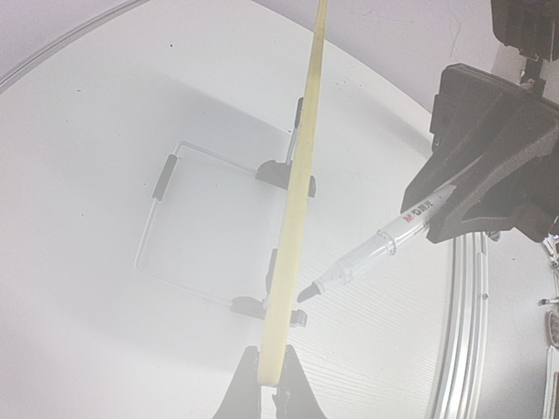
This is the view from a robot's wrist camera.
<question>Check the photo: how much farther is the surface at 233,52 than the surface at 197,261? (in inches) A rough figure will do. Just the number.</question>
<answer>7</answer>
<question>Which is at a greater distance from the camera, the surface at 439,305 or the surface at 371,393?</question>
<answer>surface at 439,305</answer>
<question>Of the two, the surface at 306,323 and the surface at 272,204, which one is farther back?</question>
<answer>surface at 272,204</answer>
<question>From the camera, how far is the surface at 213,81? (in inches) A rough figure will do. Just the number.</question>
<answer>16</answer>
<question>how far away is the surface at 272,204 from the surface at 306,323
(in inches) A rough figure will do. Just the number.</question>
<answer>5</answer>
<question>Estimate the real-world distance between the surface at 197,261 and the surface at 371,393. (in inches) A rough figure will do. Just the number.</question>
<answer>9</answer>
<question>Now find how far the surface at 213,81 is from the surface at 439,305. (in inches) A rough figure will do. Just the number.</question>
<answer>18</answer>
